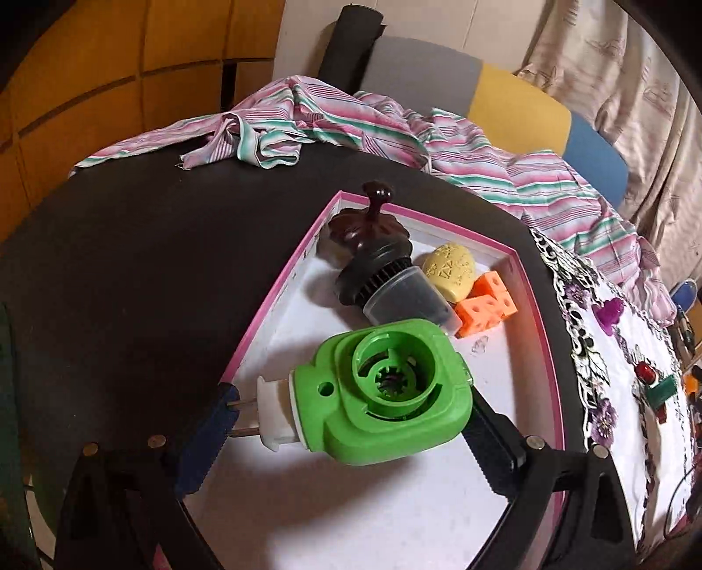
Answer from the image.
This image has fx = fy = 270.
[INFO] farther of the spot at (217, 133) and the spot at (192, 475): the spot at (217, 133)
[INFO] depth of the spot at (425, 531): 9.9cm
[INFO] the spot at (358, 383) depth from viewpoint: 8.1cm
